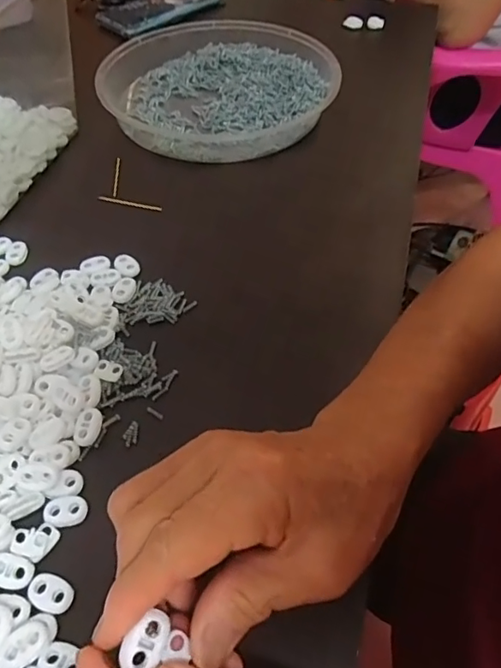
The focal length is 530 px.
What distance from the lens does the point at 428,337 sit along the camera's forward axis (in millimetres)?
275

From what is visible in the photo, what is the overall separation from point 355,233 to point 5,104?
36.1 cm

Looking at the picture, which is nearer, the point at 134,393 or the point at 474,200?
the point at 134,393

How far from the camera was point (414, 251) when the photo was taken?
2.736 feet

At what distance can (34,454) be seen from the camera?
291 mm

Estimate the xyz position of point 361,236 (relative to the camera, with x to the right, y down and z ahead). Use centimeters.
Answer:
(8.9, -7.9, 43.0)

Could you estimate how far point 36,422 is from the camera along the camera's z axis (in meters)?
0.304

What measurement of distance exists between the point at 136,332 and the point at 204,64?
14.32 inches

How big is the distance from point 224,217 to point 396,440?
26.8cm

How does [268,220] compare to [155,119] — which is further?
[155,119]

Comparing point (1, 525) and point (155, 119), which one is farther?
point (155, 119)

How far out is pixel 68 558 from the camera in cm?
26.9

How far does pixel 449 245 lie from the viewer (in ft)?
2.709

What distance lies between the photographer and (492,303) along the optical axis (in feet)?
0.946

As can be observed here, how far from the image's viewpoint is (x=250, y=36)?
22.91 inches

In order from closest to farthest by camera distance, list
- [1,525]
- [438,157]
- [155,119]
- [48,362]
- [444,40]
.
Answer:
[1,525] → [48,362] → [155,119] → [444,40] → [438,157]

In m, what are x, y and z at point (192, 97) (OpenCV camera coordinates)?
(-0.061, -0.248, 0.542)

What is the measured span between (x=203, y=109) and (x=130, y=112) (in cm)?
7.6

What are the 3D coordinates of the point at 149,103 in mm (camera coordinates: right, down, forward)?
(-105, -241, 537)

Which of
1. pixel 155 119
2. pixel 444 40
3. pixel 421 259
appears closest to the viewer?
pixel 155 119

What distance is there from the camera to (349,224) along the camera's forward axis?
43.6 centimetres

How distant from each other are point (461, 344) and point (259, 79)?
390 millimetres

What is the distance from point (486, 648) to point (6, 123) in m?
0.545
